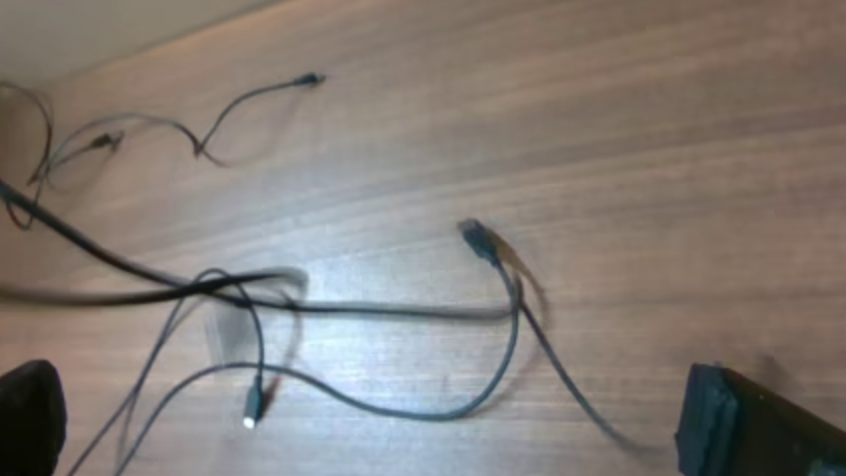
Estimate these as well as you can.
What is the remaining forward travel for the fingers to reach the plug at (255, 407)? 306 millimetres
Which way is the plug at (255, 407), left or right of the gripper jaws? left
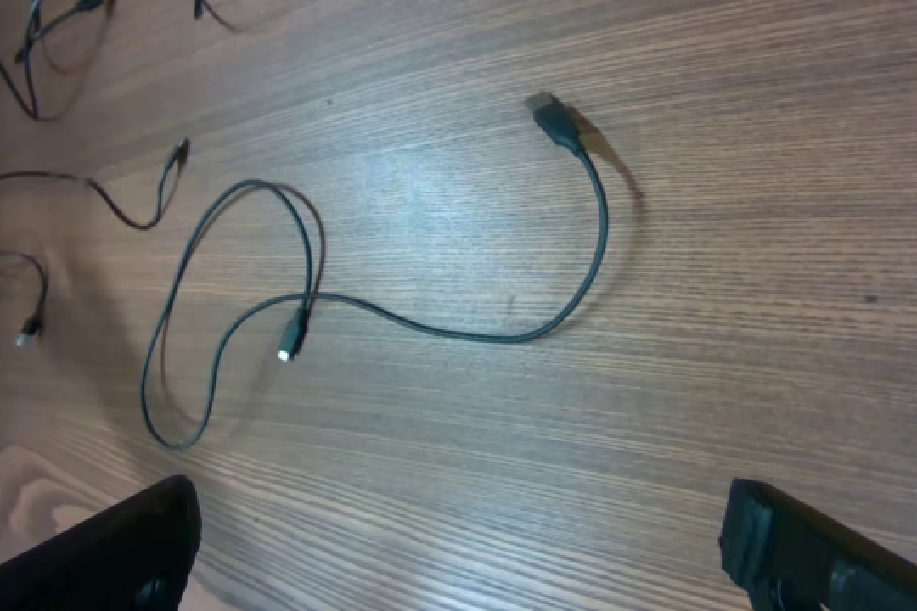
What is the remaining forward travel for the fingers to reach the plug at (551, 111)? 242 millimetres
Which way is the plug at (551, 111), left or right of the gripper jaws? right
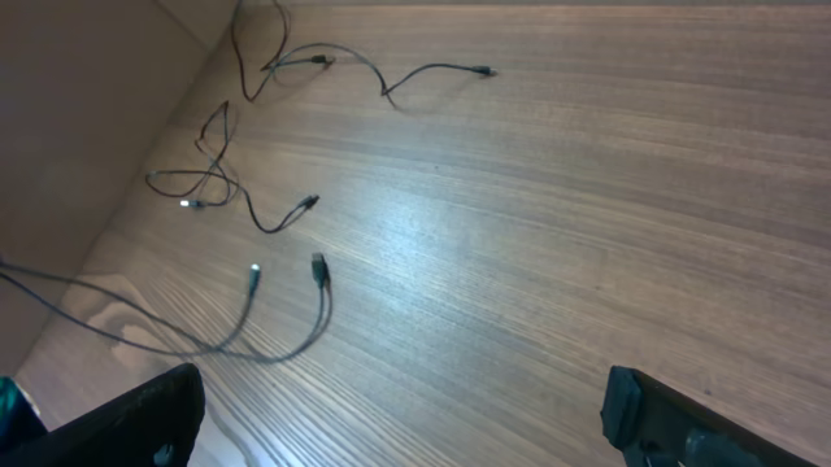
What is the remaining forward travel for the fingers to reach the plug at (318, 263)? 380 millimetres
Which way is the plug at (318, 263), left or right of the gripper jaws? left
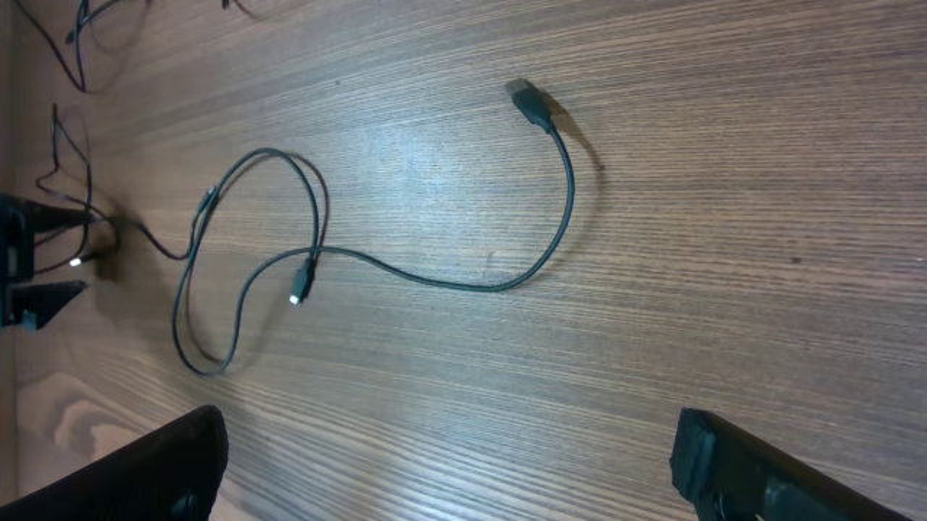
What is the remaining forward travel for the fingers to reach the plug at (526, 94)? 240 millimetres
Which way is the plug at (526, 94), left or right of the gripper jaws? right
